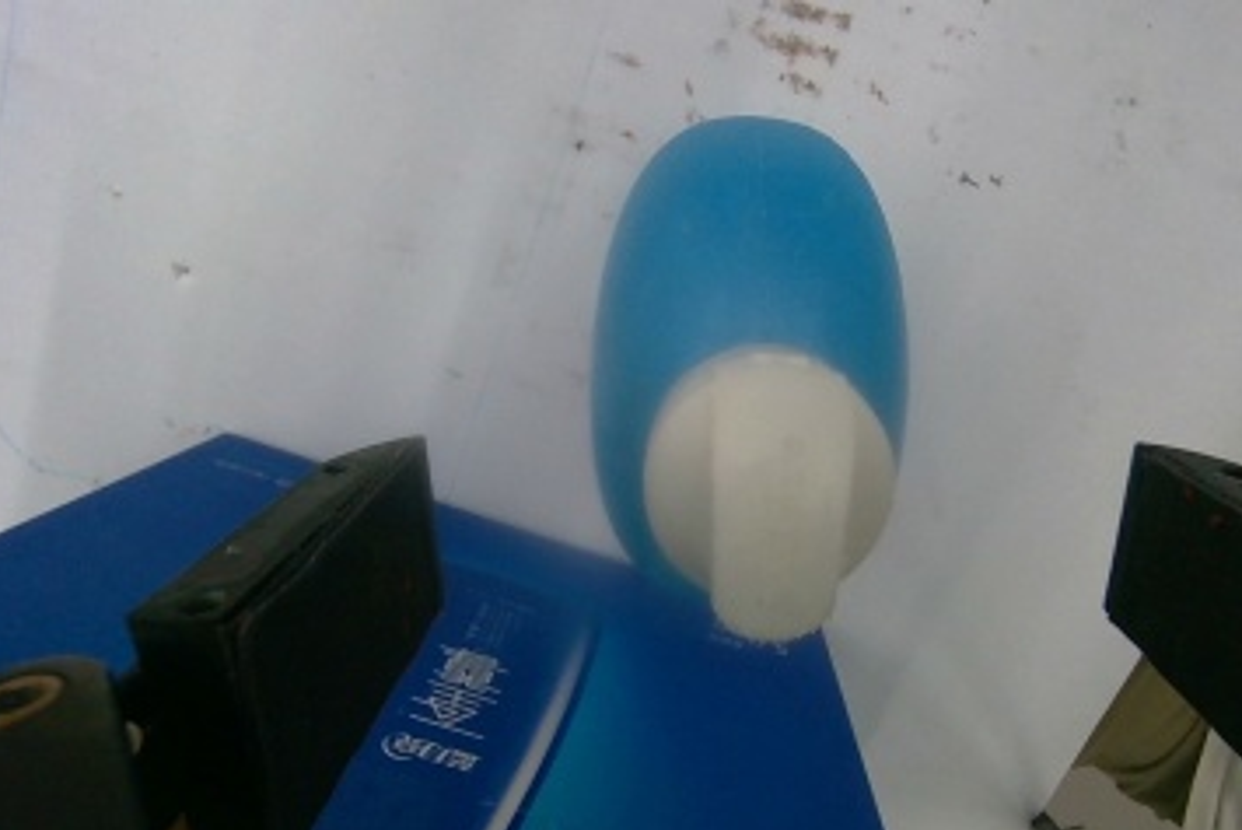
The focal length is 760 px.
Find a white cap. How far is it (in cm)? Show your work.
Position in the image: (767, 502)
Edge pixels: (701, 582), (830, 370)
Size in the image = sqrt((830 - 701)^2 + (582 - 370)^2) = 248 px
True size: about 3.1 cm
Distance = focal length * true size / size in the image = 760 * 3.1 / 248 = 9.5 cm
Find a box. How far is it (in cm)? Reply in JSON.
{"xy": [621, 737], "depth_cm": 21.0}
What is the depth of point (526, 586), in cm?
26.5
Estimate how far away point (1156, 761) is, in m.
0.47
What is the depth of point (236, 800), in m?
0.06
